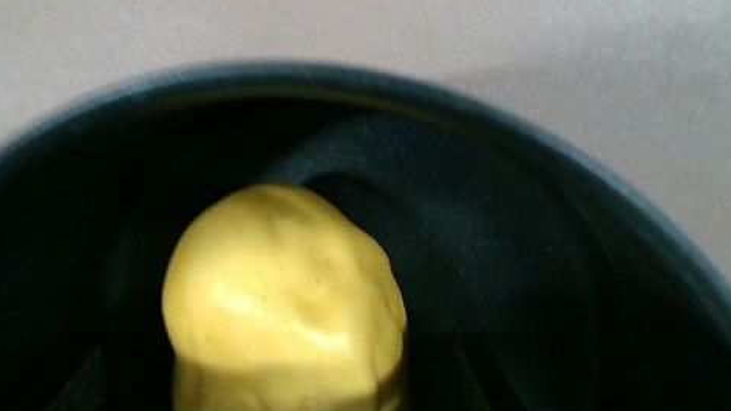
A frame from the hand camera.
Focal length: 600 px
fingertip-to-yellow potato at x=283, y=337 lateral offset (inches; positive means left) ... -0.1
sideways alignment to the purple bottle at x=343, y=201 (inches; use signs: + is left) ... Not in the image.
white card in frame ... No.
